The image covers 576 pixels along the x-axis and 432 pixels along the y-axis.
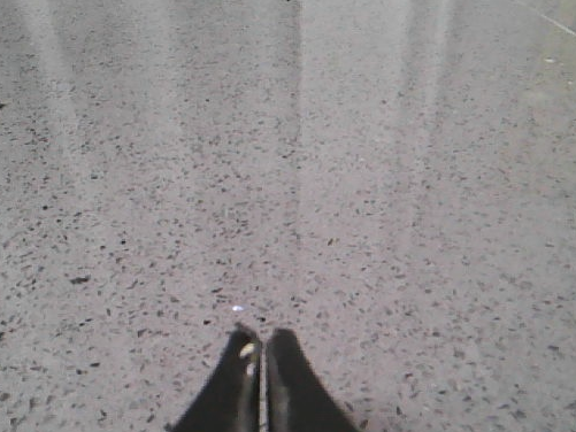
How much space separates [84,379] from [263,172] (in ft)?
0.389

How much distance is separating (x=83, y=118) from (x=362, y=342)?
19.3 cm

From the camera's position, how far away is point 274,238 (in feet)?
0.687

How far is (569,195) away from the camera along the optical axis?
9.11 inches

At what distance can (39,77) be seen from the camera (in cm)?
32.8

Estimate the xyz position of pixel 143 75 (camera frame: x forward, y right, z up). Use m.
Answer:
(0.331, -0.086, 0.083)

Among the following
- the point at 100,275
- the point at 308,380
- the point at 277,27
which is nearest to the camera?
the point at 308,380

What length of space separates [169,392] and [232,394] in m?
0.076

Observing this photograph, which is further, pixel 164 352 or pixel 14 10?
pixel 14 10

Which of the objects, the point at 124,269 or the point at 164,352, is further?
the point at 124,269

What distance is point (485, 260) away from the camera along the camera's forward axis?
0.658 ft

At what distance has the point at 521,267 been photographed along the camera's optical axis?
197mm

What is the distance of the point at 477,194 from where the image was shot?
232mm

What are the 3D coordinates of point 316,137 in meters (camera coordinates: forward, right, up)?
(0.271, 0.014, 0.038)

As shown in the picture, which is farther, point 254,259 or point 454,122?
point 454,122

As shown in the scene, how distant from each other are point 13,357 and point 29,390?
14 millimetres

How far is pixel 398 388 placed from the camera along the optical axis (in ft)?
0.517

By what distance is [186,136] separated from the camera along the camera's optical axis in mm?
272

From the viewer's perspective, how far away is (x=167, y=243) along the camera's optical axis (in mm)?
207

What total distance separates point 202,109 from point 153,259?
0.390 ft

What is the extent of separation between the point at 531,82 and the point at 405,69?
6.8 centimetres

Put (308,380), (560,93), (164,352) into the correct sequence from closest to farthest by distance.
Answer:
(308,380)
(164,352)
(560,93)

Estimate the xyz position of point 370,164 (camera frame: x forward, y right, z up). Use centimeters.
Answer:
(25.1, 3.7, 2.3)
